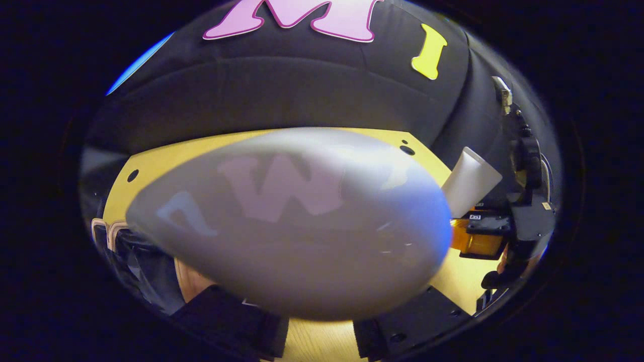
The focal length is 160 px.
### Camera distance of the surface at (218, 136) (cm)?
36 cm

